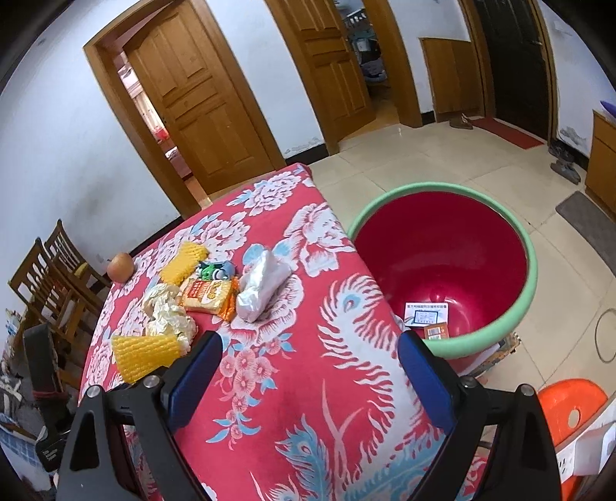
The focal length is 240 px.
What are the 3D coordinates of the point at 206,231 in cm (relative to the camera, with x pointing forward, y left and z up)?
(40.3, 18.7, 6.7)

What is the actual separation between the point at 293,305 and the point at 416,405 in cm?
14.2

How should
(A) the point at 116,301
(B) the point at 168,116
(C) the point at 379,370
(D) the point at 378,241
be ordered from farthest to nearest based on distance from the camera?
1. (B) the point at 168,116
2. (A) the point at 116,301
3. (D) the point at 378,241
4. (C) the point at 379,370

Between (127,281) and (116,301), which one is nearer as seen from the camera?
(116,301)

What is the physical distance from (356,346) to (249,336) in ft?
0.340

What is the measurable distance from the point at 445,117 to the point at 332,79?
3.783ft

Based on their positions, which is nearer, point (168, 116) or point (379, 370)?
point (379, 370)

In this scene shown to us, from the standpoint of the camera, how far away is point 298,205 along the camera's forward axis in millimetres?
343

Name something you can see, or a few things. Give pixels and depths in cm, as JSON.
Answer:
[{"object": "red bucket", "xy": [442, 263], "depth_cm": 37.9}]

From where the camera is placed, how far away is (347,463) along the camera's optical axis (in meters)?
0.117

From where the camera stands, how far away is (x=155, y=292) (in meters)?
0.257

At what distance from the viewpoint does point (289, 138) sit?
1626mm

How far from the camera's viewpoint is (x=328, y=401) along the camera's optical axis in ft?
0.503

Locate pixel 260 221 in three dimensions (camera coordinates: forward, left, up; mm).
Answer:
(351, 74, 70)

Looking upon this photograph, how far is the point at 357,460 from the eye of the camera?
11.7 cm

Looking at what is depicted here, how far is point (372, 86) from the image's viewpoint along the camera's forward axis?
2.715 meters

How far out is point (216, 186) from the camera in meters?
2.103

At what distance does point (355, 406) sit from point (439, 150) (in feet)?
5.877
